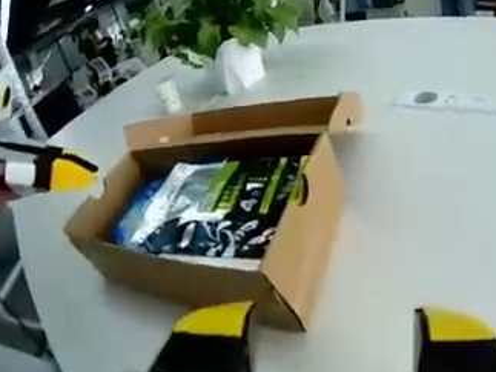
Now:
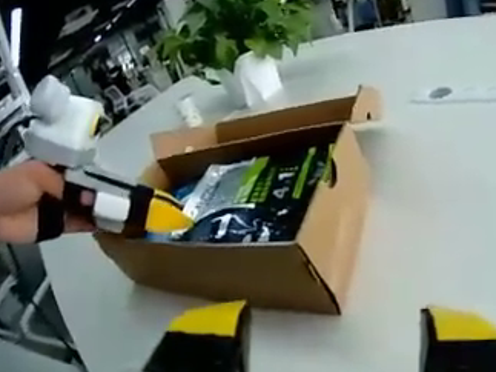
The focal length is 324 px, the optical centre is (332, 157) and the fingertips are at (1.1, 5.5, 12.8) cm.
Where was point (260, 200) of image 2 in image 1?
[226, 210]
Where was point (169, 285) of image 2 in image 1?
[139, 286]
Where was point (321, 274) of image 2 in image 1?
[285, 297]
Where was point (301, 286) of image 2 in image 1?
[266, 306]
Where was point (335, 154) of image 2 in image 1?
[307, 168]
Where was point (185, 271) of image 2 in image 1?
[151, 277]
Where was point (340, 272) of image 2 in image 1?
[306, 292]
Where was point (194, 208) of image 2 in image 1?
[159, 209]
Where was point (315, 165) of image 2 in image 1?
[285, 178]
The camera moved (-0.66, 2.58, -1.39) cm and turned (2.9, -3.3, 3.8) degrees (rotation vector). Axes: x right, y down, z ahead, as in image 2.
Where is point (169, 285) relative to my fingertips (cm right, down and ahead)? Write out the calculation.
Same point in image 1: (139, 286)
Lens distortion: too large to triangulate
Estimated depth ≈ 29.9 cm
Right of the camera ≈ -17.6 cm
Down from the camera ≈ 13.8 cm
From the fingertips = (right, down, depth) - fingertips = (-17.6, 13.8, 29.9) - (1.1, 5.5, 12.8) = (-18.7, 8.3, 17.1) cm
Between the fingers? no
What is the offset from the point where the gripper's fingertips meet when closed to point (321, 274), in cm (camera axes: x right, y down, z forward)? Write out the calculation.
Same point in image 1: (285, 297)
Lens distortion: too large to triangulate
Estimated depth ≈ 21.5 cm
Right of the camera ≈ -0.8 cm
Down from the camera ≈ 8.1 cm
From the fingertips = (right, down, depth) - fingertips = (-0.8, 8.1, 21.5) - (1.1, 5.5, 12.8) = (-1.9, 2.6, 8.7) cm
Between the fingers? no
